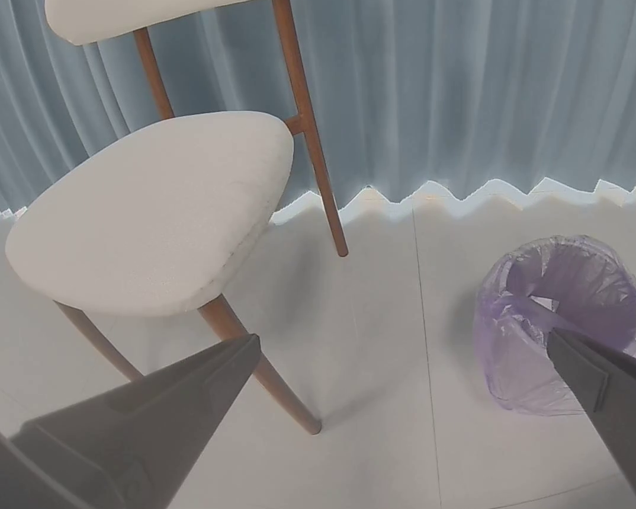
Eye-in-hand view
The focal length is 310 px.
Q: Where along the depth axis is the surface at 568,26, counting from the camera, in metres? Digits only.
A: 0.390
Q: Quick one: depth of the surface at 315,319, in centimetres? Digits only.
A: 70.9
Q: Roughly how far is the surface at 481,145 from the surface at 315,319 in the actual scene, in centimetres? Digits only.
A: 62.0
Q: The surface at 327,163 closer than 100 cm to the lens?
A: Yes
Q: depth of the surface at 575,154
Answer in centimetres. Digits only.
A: 65.1
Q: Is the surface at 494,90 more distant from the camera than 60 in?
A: No
